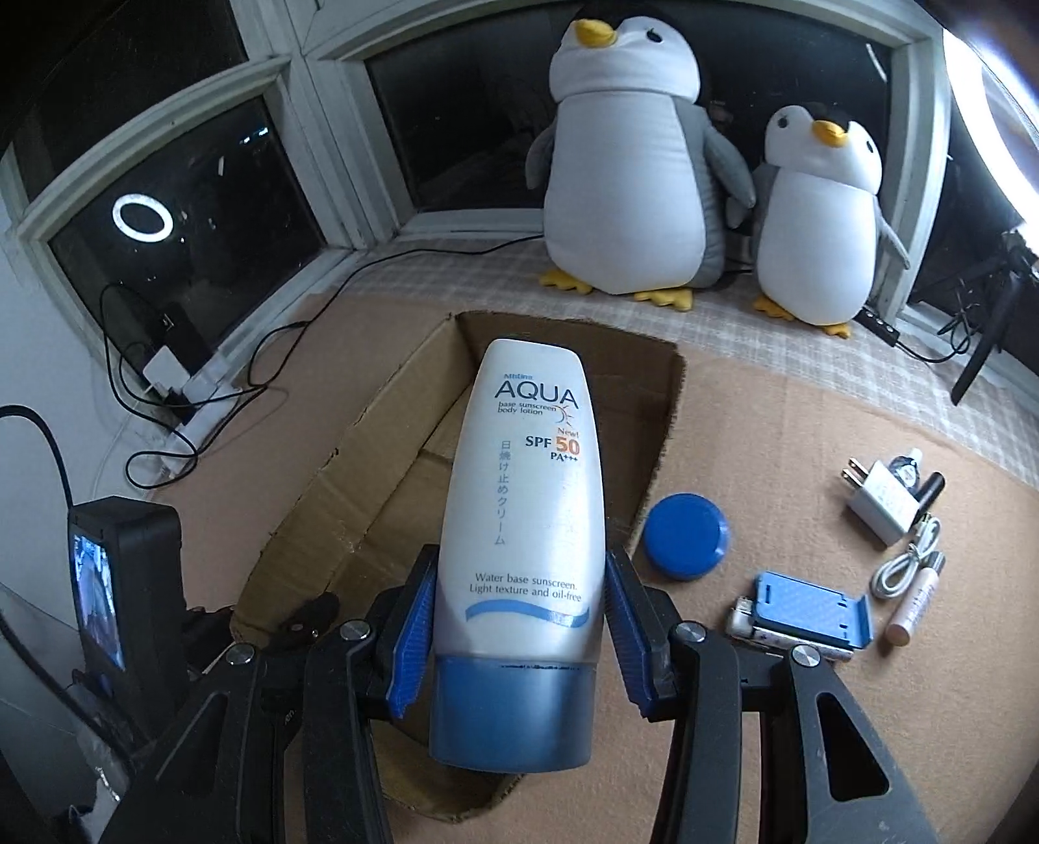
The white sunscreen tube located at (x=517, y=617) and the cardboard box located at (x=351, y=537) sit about 7 in from each other.
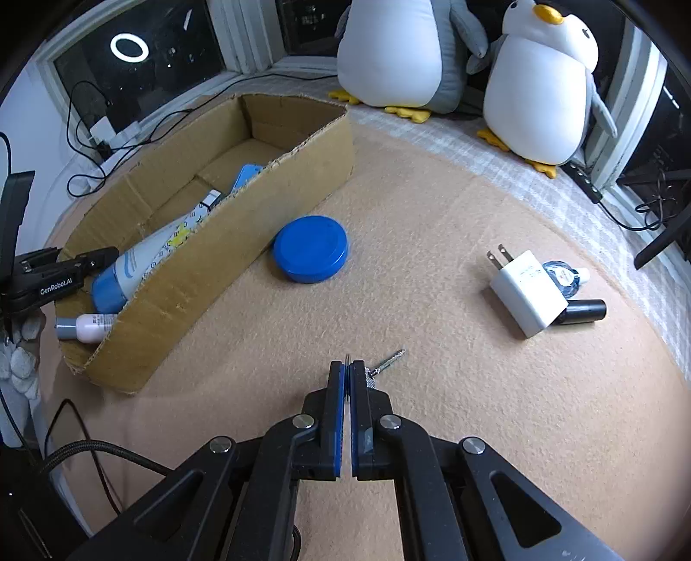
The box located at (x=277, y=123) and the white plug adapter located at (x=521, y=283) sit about 10 in from each other.
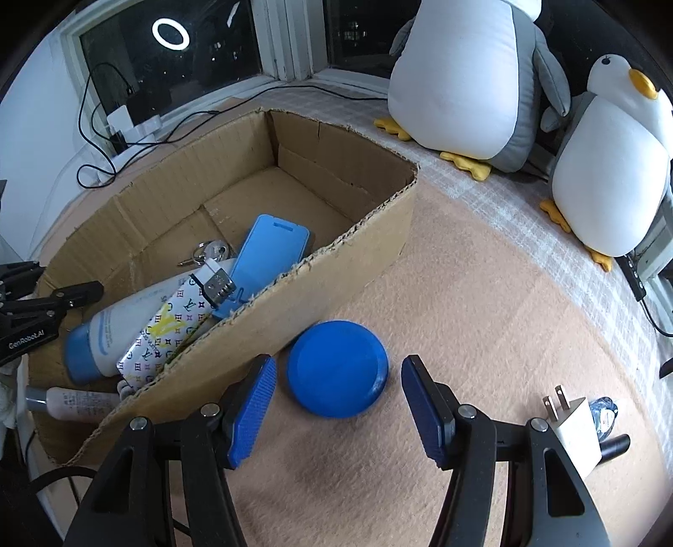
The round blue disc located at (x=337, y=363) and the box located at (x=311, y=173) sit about 6 in from each other.
